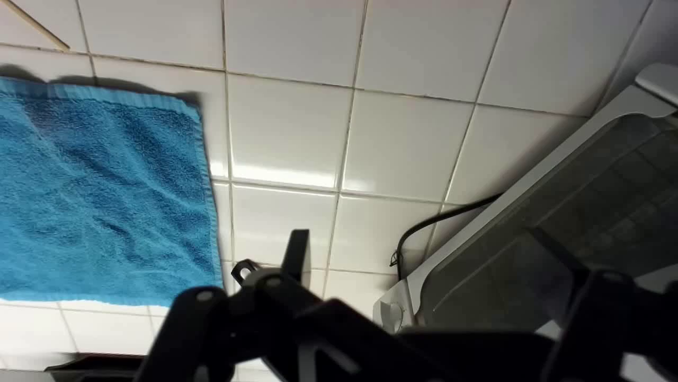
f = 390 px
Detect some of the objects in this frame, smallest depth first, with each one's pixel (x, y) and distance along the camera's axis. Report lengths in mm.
blue towel: [106, 196]; 400 mm
black power cord: [397, 258]; 457 mm

